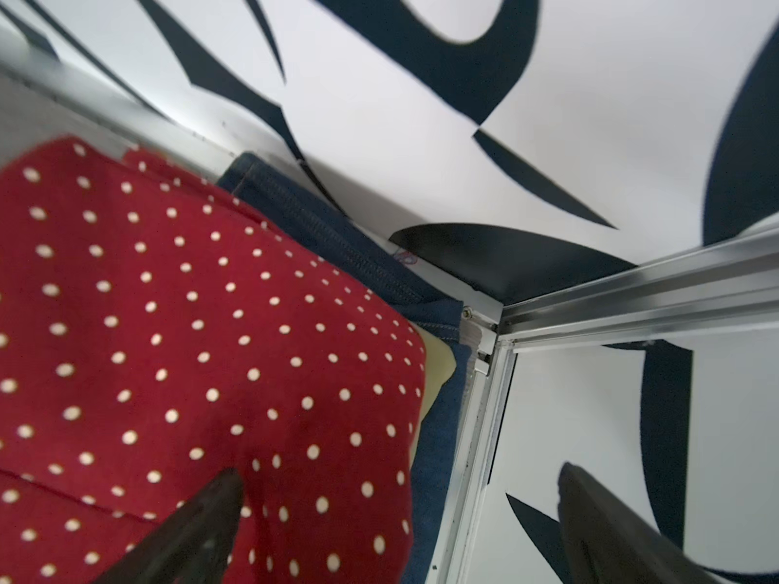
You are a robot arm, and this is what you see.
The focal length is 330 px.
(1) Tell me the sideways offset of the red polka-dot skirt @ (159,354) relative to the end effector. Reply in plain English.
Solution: About 87 mm to the left, I think.
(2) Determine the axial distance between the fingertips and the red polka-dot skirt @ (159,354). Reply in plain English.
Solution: Close to 36 mm.
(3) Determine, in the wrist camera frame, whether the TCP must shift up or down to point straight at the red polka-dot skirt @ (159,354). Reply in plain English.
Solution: Go up to aim at the red polka-dot skirt @ (159,354).
